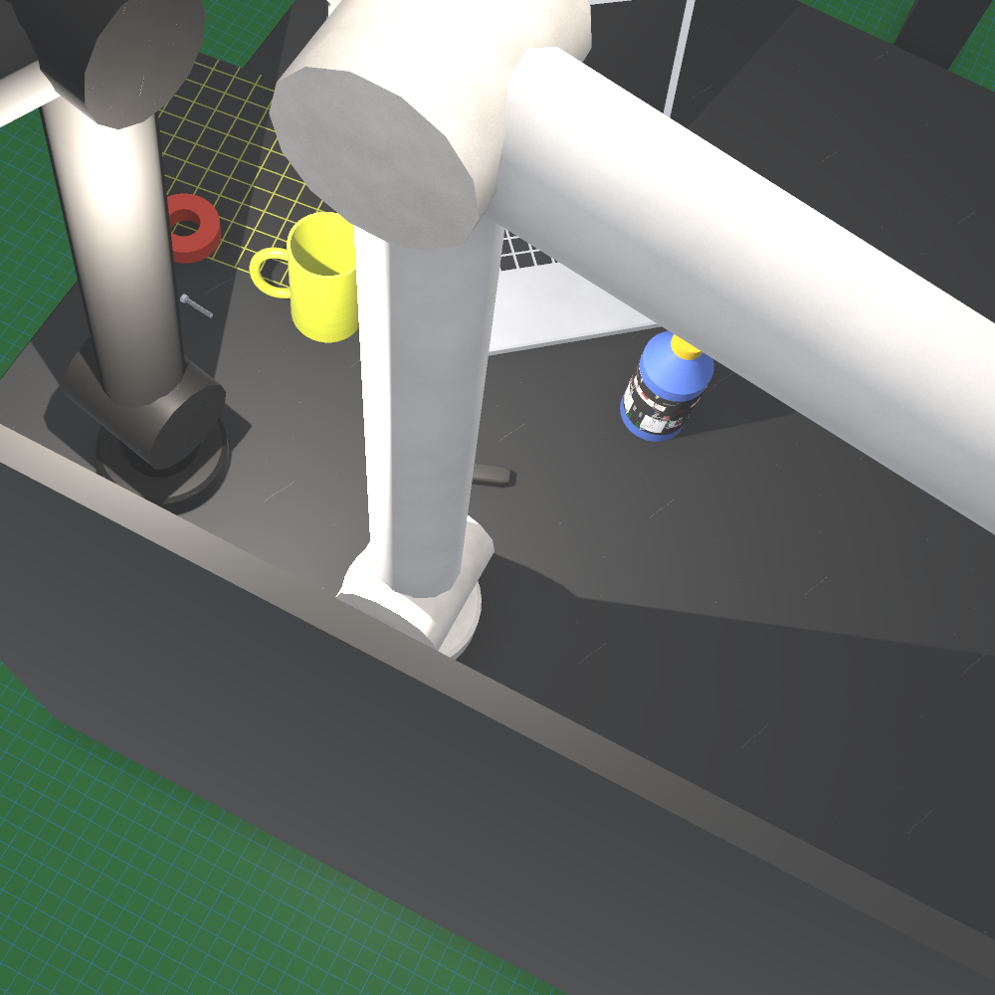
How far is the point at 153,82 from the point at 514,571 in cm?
58.9

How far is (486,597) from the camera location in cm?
113.4

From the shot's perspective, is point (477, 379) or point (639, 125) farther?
point (477, 379)

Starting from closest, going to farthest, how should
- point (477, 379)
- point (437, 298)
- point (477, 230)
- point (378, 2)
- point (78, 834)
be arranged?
point (378, 2) < point (477, 230) < point (437, 298) < point (477, 379) < point (78, 834)

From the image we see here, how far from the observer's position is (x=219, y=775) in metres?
1.47

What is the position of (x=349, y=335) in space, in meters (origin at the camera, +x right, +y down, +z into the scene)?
(-0.145, -0.158, 1.220)

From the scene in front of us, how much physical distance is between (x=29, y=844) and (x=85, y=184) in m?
1.26

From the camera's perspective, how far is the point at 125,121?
68.3 centimetres

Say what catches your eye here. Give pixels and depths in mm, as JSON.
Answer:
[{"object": "bottle", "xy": [665, 387], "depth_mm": 1124}, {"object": "mug", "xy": [312, 294], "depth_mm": 1138}]

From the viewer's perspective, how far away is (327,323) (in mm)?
1183

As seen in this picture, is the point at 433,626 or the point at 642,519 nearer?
the point at 433,626

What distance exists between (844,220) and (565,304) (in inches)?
13.38

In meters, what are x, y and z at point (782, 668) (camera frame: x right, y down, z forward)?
(0.262, 0.157, 1.142)

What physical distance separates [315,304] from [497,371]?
19.1 centimetres

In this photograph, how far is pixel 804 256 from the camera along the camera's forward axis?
479 mm

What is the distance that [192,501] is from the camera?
3.661ft

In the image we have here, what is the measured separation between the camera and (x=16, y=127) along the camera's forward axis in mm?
2187

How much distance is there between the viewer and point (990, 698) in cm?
115.5
